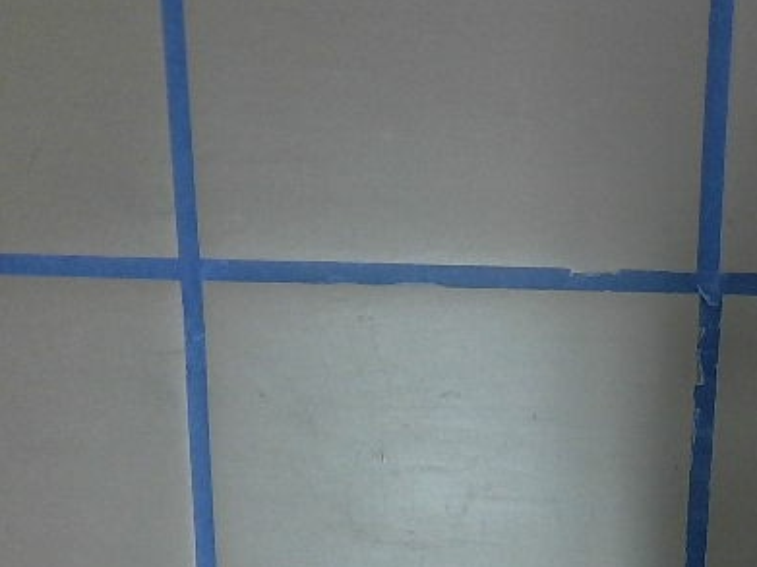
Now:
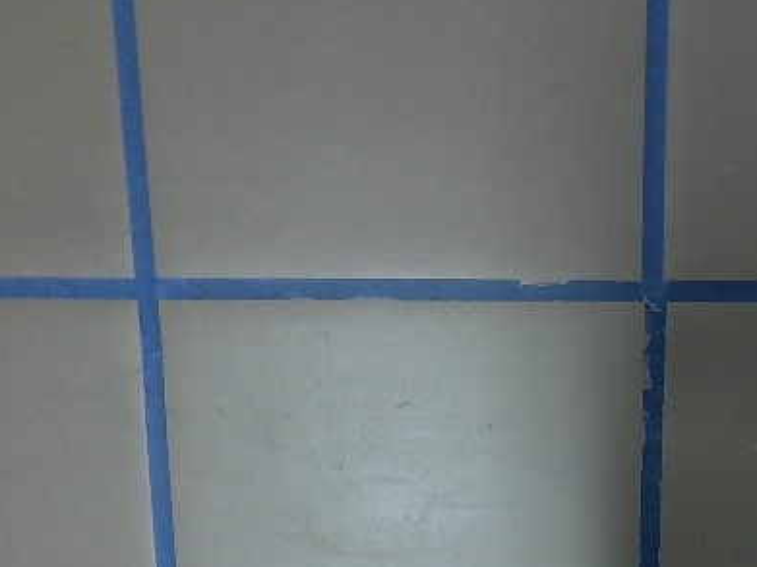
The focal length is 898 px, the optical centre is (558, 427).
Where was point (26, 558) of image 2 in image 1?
[67, 537]
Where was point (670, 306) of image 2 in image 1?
[726, 299]
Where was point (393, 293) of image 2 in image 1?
[440, 279]
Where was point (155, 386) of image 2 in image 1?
[198, 368]
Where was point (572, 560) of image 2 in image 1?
[615, 557]
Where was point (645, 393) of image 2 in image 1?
[697, 389]
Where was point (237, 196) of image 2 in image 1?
[283, 176]
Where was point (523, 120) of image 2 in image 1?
[579, 102]
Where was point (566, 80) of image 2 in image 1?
[624, 60]
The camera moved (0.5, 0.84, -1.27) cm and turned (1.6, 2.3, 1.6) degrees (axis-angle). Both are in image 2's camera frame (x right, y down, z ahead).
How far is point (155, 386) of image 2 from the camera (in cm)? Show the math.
Same point in image 1: (198, 368)
Lens distortion: small
Without the rotation = (198, 368) rotated by (-1.6, -2.3, -1.6) degrees = (155, 403)
Shift in y = 403 - 386 = 17 px
Pixels from centre = 403 - 427 = -24 px
Depth = (focal length * move down - pixels from centre * move ahead) / shift = (898 * 0.84 - (-24) * (-1.27)) / 17 = (754.32 - 30.48) / 17 = 723.84 / 17 = 42.6 cm
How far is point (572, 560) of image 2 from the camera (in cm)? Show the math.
Same point in image 1: (615, 557)
Lens distortion: small
Without the rotation = (615, 557) rotated by (-1.6, -2.3, -1.6) degrees = (583, 581)
Shift in y = 581 - 560 = 21 px
Pixels from centre = 581 - 427 = 154 px
Depth = (focal length * move down - pixels from centre * move ahead) / shift = (898 * 0.84 - 154 * (-1.27)) / 21 = (754.32 - (-195.58)) / 21 = 949.9 / 21 = 45.2 cm
